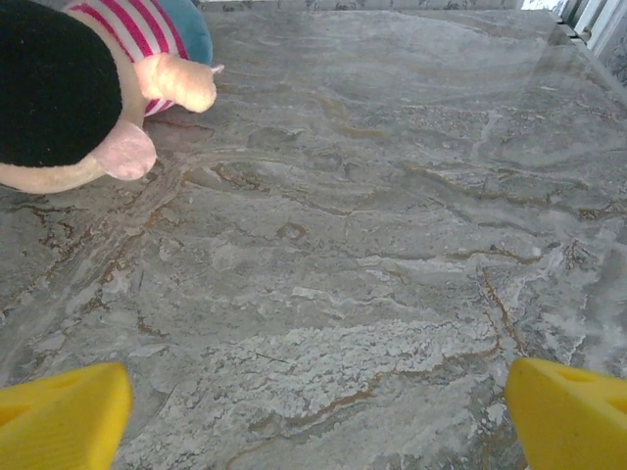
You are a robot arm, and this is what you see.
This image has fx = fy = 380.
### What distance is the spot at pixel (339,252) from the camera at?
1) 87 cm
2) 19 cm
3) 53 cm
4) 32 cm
2

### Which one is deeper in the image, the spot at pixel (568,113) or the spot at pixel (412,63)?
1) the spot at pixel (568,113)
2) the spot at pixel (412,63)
2

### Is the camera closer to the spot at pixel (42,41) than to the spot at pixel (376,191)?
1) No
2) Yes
2

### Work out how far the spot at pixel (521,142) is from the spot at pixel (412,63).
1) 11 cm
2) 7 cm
1

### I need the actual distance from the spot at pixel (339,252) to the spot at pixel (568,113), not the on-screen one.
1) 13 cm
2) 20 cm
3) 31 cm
2

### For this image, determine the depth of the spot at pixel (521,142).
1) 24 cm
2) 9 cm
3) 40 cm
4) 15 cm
1

